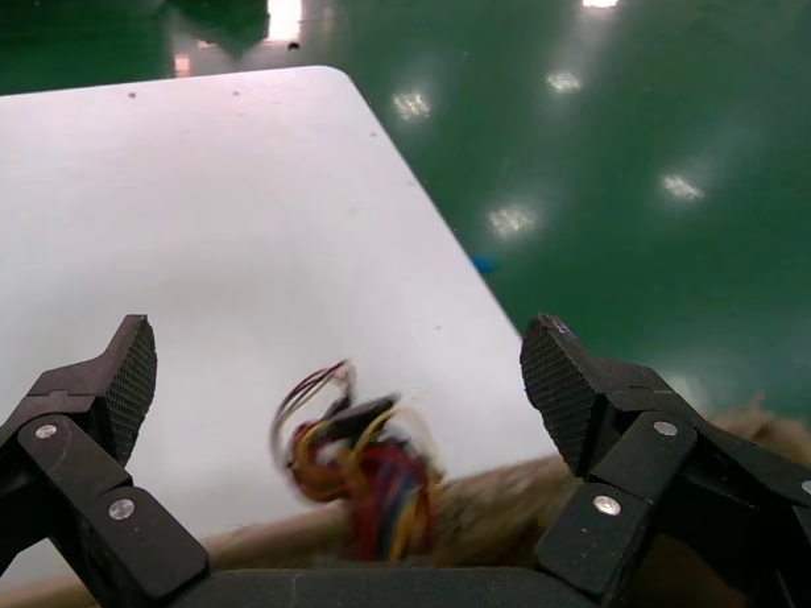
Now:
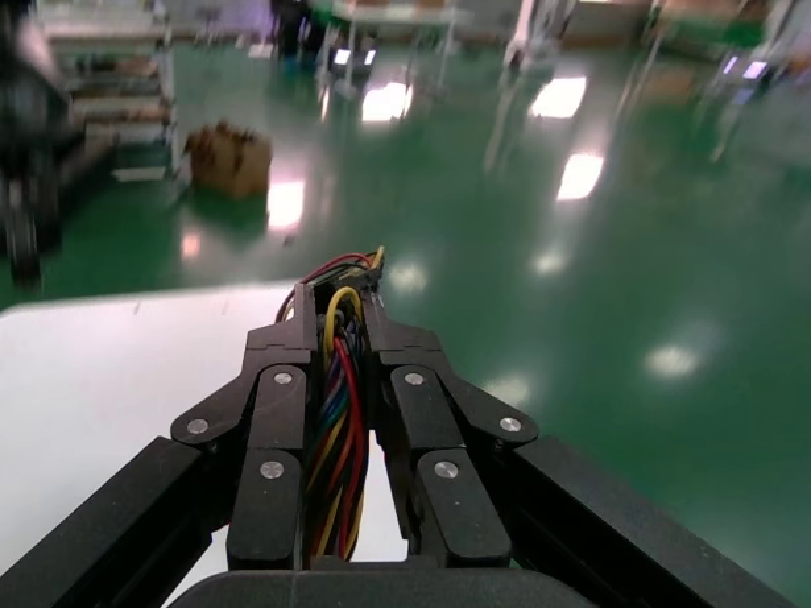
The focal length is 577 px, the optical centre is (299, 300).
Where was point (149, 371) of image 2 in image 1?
[151, 164]
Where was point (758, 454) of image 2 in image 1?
[774, 274]
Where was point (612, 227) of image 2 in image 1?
[647, 38]
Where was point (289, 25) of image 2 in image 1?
out of view
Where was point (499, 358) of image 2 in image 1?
[516, 178]
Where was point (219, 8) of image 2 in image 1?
out of view
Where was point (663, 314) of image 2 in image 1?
[693, 133]
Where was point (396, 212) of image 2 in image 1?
[408, 21]
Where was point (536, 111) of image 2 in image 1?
out of view
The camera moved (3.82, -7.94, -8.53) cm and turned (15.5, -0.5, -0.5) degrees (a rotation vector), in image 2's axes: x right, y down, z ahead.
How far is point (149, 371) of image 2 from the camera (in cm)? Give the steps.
Match in image 1: (151, 164)
Lens distortion: small
Corrected for the turn = (151, 164) rotated by (-15.5, 0.5, 0.5) degrees = (161, 321)
Shift in y = 321 - 371 = -50 px
Pixels from centre = 321 - 300 = 21 px
Depth = (focal length * move down - pixels from centre * move ahead) / shift = (577 * (-7.94) - 21 * (-8.53)) / (-50) = (-4581.38 - (-179.13)) / (-50) = -4402.25 / (-50) = 88.0 cm
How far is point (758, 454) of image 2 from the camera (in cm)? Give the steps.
Match in image 1: (774, 274)
Lens distortion: small
Corrected for the turn = (774, 274) rotated by (-15.5, 0.5, 0.5) degrees = (795, 437)
Shift in x = 795 - 758 = 37 px
Pixels from centre = 795 - 299 = 496 px
Depth = (focal length * move right - pixels from centre * move ahead) / shift = (577 * 3.82 - 496 * (-8.53)) / 37 = (2204.14 - (-4230.88)) / 37 = 6435.02 / 37 = 173.9 cm
